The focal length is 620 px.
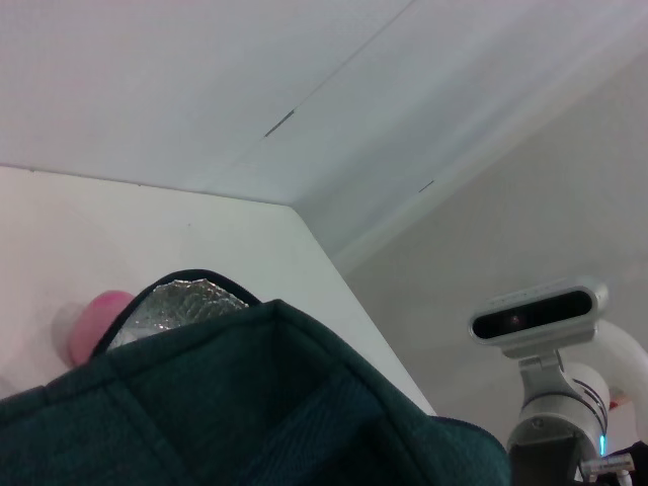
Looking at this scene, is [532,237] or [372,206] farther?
[532,237]

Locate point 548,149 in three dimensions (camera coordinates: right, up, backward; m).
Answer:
(0.534, 0.224, -1.442)

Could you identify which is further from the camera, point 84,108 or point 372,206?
point 372,206

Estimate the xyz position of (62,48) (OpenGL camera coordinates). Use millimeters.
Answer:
(-165, 128, -402)

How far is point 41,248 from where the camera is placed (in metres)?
0.45

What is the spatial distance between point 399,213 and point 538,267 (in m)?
0.39

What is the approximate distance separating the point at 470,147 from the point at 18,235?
3.125 ft

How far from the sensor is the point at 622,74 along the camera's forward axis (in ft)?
4.53

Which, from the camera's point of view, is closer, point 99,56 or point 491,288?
point 99,56

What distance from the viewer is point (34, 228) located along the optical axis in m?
0.46

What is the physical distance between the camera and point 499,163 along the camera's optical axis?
1.48 meters

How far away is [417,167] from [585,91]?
0.50 metres

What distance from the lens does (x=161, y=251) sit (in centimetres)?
58.2

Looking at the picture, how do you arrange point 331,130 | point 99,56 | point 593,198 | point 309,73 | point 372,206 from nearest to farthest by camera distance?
point 99,56 < point 309,73 < point 331,130 < point 372,206 < point 593,198

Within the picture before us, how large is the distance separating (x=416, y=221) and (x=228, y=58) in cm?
107.8

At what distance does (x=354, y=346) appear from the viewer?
81.8cm

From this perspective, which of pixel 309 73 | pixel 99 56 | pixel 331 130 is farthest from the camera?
pixel 331 130

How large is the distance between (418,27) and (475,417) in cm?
116.3

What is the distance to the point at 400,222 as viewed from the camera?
1453 millimetres

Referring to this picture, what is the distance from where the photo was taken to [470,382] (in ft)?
5.12

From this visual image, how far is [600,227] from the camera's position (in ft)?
4.73

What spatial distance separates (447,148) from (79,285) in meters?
0.82

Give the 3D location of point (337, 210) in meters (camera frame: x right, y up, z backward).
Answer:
(0.035, 0.064, -1.097)
